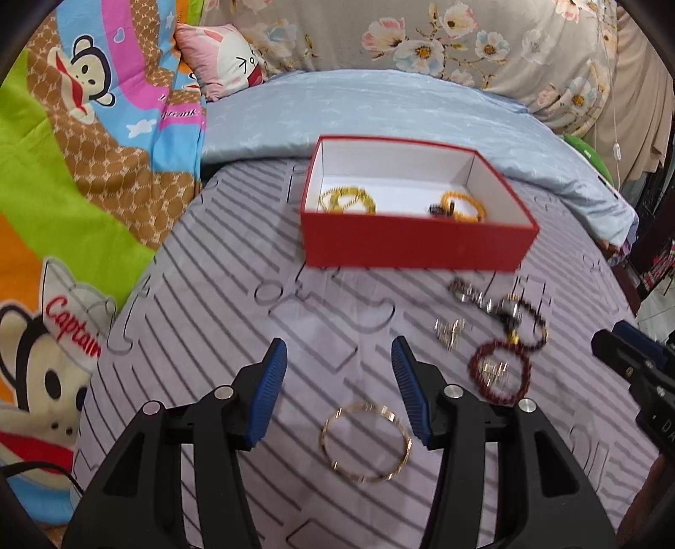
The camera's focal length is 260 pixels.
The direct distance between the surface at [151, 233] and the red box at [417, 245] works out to 14.7 inches.
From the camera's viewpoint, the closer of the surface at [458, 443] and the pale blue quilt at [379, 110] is the surface at [458, 443].
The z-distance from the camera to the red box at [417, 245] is 8.6 inches.
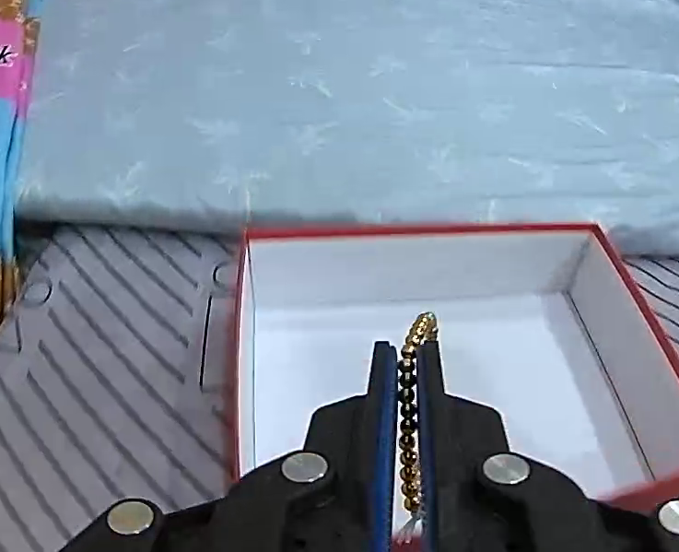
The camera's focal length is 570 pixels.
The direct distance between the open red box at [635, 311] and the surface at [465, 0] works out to 23.4 inches.
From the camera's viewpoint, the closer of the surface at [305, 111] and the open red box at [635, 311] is the open red box at [635, 311].
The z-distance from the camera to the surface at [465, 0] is 28.7 inches.
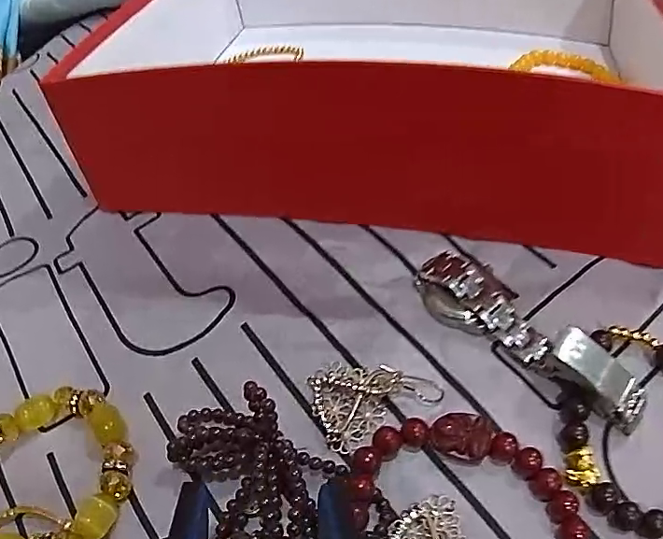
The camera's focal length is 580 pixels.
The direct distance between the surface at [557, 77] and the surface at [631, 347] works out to 3.2 inches.
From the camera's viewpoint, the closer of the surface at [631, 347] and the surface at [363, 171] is the surface at [631, 347].
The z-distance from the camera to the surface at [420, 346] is 6.7 inches.
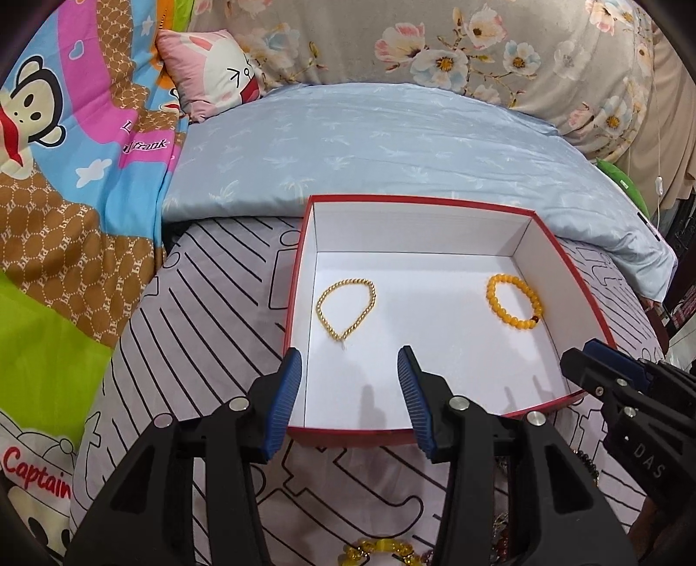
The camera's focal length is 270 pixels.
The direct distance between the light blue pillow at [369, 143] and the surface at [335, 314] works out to 12.0 inches.
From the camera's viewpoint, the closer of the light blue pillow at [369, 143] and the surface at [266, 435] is the surface at [266, 435].
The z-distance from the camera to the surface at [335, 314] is 8.5 inches.
